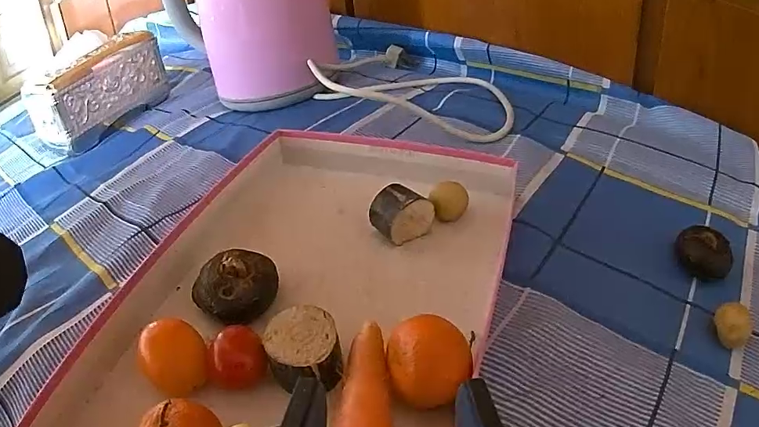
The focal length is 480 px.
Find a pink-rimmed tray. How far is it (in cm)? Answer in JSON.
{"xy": [293, 202], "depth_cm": 33.7}
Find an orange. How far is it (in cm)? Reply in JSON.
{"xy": [428, 351], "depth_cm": 19.7}
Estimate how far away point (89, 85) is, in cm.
45.8
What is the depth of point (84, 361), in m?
0.211
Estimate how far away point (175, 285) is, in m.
0.277
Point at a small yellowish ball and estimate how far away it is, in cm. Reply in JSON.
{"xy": [733, 323], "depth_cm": 22.1}
